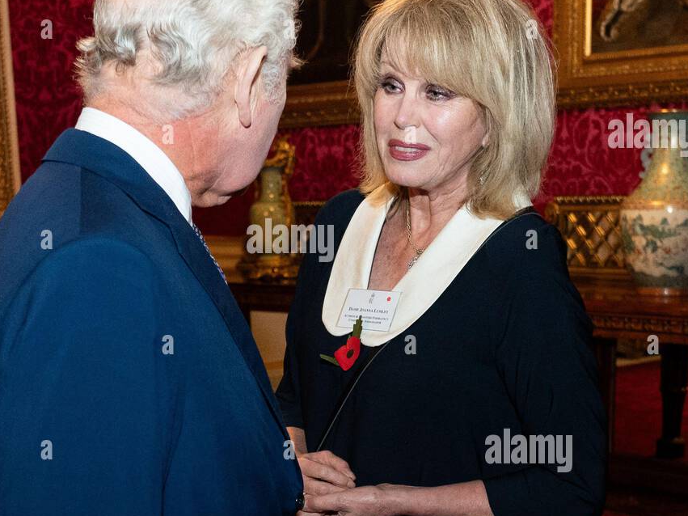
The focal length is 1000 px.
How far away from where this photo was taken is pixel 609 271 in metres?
4.80

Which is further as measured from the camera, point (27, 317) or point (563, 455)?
point (563, 455)

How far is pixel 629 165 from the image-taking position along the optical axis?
188 inches

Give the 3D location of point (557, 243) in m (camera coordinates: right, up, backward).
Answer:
(0.38, 0.03, -1.82)

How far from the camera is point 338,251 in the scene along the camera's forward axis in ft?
6.97

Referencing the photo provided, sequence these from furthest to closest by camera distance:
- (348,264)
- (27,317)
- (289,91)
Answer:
(289,91)
(348,264)
(27,317)

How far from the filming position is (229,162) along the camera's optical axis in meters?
1.28

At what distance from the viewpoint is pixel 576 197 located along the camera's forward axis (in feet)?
16.2

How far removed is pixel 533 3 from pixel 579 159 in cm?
83

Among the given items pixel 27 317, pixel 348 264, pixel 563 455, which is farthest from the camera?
pixel 348 264

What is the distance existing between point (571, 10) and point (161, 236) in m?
4.17

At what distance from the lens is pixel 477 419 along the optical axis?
5.89 ft

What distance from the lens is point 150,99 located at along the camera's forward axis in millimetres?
1174

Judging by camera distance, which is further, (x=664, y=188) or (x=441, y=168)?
(x=664, y=188)

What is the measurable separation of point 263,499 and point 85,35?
5.03 meters

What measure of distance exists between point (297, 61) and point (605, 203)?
3658mm

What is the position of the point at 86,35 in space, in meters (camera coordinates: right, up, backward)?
(-1.48, 1.28, -5.72)

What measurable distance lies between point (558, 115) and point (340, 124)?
1419 mm

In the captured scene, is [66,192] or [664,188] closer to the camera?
[66,192]

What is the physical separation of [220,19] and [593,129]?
13.0 ft

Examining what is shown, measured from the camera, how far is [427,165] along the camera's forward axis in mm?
1923

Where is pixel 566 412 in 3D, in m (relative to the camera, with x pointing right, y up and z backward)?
(0.37, -0.26, -1.71)

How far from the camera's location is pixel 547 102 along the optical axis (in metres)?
1.93
